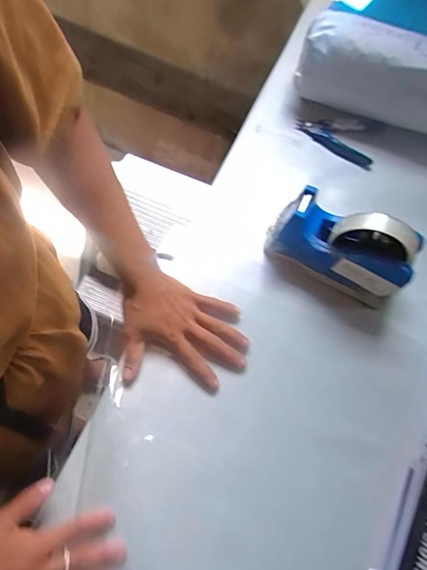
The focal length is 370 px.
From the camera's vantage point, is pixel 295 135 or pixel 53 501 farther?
pixel 295 135

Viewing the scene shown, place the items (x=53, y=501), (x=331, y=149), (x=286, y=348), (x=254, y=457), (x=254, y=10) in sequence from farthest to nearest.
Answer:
(x=254, y=10), (x=331, y=149), (x=286, y=348), (x=254, y=457), (x=53, y=501)

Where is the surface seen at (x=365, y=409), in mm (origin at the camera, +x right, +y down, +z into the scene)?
(172, 147, 437)

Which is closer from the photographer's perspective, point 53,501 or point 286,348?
point 53,501

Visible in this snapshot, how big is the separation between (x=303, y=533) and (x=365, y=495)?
7.8 centimetres

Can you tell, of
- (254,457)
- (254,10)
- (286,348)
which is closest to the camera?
(254,457)

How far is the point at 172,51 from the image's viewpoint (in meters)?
1.194

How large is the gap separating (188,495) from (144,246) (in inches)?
11.01

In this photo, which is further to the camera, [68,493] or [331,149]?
[331,149]

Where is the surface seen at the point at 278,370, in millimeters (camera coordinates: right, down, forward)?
(74, 105, 445)

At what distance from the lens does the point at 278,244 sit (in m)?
0.478

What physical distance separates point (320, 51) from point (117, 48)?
95.9 cm

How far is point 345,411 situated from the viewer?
17.19 inches

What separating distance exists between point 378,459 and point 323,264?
22.9cm

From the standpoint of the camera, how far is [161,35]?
116.5 centimetres

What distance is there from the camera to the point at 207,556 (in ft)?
1.205

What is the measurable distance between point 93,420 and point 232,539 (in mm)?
196

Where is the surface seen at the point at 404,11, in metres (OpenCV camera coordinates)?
(0.370, -0.535, 0.837)

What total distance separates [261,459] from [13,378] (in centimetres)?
28.4

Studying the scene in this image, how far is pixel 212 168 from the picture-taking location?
1.390m

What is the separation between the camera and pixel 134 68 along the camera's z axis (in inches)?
49.84

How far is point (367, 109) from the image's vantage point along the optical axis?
22.24 inches

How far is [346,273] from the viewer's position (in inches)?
18.21
